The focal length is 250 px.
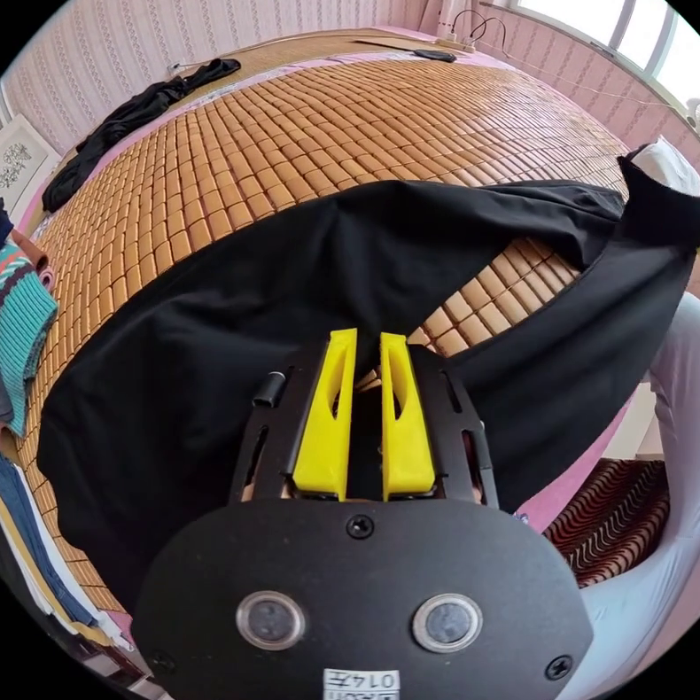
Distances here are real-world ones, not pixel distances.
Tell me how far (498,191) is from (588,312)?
0.646 ft

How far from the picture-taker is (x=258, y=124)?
13.03 inches

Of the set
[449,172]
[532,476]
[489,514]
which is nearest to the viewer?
[489,514]

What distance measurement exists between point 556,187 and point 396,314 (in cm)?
38.2

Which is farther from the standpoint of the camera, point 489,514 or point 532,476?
point 532,476

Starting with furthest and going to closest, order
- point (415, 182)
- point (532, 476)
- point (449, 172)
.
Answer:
point (449, 172)
point (415, 182)
point (532, 476)

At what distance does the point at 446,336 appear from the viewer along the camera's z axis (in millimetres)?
210

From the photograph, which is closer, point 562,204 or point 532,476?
point 532,476

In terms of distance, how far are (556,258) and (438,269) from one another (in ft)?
0.576

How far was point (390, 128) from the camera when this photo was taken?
311 mm

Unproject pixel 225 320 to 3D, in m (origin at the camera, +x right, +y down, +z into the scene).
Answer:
(-0.115, -0.026, 0.214)

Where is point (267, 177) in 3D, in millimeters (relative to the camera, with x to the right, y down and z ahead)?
(-117, -228, 278)

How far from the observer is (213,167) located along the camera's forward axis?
0.290 m

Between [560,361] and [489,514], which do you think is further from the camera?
[560,361]

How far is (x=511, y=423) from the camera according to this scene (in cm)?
17.9

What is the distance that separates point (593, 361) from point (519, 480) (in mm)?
155

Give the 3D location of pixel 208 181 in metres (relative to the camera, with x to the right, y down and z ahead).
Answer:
(-0.213, -0.239, 0.281)

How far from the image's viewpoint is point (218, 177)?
0.283 metres

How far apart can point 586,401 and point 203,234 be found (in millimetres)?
463

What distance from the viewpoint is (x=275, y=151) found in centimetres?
29.6

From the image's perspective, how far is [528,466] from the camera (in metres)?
0.168

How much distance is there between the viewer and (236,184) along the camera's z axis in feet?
0.915

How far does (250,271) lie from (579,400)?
35.2cm
